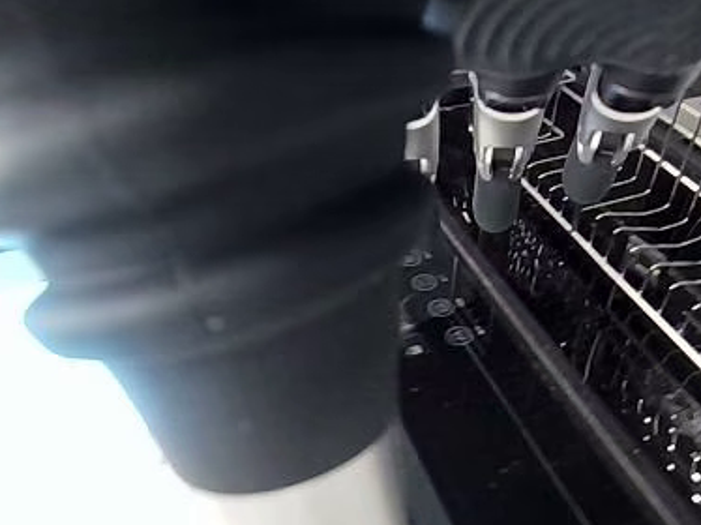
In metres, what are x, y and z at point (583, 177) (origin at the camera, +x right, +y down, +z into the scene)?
(0.068, -0.024, 0.164)

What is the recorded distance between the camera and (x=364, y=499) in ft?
0.212

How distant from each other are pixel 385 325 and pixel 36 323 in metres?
0.034

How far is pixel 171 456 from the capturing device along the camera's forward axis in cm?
6.4

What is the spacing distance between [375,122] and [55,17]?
26 mm

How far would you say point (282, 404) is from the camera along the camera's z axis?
0.058 m

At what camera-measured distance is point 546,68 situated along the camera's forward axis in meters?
0.087

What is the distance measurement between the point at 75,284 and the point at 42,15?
0.022 m

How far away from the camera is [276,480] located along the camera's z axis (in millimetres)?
61

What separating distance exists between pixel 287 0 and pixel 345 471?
0.046 metres

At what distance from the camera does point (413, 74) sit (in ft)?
0.184

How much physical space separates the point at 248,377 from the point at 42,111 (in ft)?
0.091

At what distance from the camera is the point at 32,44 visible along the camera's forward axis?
0.047 meters

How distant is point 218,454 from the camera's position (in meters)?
0.060

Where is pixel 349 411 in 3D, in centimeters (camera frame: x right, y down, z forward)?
(0.0, 1.6, 6.1)

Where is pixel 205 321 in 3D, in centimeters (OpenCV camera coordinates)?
(-1.3, 0.6, 5.4)

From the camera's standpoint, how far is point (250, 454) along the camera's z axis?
0.060 meters
